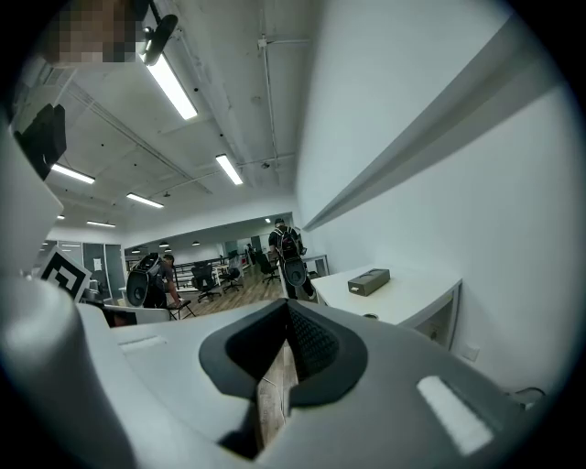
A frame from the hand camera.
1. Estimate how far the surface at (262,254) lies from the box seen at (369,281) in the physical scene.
~4.35 meters
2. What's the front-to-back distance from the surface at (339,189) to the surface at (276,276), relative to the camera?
~3.24 meters
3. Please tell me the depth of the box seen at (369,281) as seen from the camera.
~0.64 meters
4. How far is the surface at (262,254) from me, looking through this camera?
~4.72 meters
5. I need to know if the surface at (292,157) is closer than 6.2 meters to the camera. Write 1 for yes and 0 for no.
1
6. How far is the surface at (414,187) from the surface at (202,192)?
~5.77 meters
